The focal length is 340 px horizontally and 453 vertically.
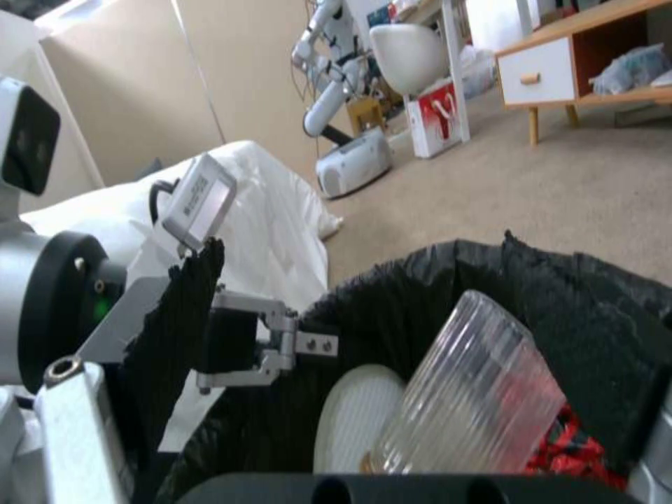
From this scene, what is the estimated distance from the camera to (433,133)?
2.179m

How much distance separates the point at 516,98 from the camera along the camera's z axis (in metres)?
1.590

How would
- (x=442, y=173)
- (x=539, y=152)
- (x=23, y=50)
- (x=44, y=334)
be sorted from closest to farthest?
(x=44, y=334)
(x=539, y=152)
(x=442, y=173)
(x=23, y=50)

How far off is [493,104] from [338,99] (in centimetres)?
128.3

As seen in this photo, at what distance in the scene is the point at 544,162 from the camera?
4.613 feet

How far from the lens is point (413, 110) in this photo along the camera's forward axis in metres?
2.209

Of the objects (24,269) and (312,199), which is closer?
(24,269)

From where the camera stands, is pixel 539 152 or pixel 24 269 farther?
pixel 539 152

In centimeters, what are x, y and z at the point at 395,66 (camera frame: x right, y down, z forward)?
(40.8, -95.9, 235.3)

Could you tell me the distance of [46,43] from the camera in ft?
9.690

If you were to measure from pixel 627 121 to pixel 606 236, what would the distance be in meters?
0.748

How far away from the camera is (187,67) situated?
10.014 ft

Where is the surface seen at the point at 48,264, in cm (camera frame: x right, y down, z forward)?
(-15.2, 0.6, 17.8)

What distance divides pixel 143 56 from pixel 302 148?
1.519 m

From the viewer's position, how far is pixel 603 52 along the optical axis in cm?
121.6

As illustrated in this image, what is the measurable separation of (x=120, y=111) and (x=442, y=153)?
283.6 cm

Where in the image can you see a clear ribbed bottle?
[470,398]

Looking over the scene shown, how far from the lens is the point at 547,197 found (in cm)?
117.3
